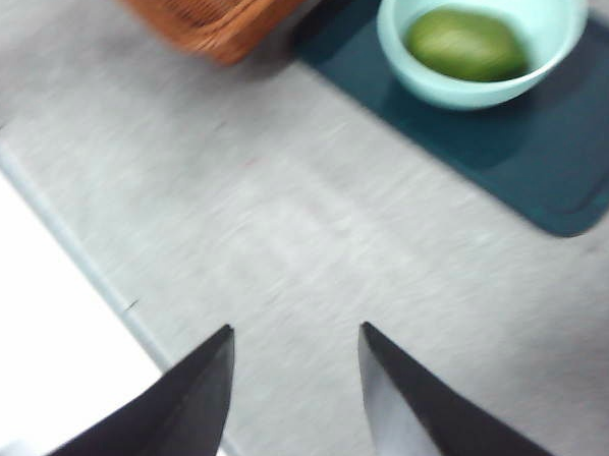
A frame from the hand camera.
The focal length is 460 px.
Input: Do we move right or left to line up with the pale teal ceramic bowl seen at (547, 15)?
A) right
B) left
Output: A
Input: How far am I from the dark tray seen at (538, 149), measured at the fingertips?
A) 476 millimetres
B) 844 millimetres
C) 268 millimetres
Output: C
Input: How far is the avocado beyond where the jaws currently end, along the gripper axis?
A) 569 millimetres
B) 133 millimetres
C) 351 millimetres
D) 216 millimetres
Output: D
Input: How far is the avocado laterally from where the fingertips are?
A) 114 millimetres to the left
B) 114 millimetres to the right
Output: B
